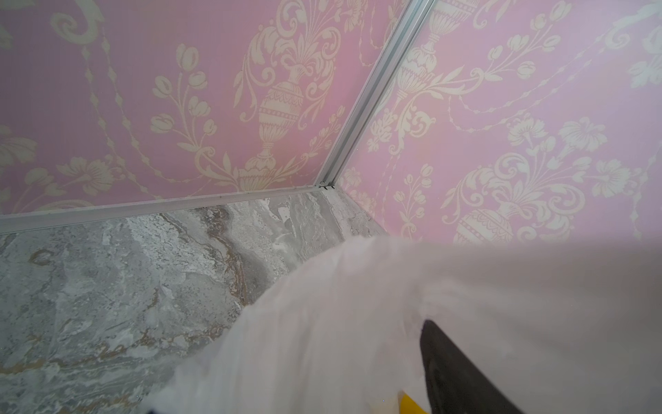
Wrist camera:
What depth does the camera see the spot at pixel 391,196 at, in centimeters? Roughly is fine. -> 54 centimeters
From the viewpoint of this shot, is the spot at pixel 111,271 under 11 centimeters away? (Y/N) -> N
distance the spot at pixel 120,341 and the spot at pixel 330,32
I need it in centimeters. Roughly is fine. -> 41 centimeters
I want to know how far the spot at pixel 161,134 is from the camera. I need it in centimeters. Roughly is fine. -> 27 centimeters
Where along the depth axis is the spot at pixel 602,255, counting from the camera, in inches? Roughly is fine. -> 14 inches
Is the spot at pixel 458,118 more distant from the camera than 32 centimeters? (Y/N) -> Y
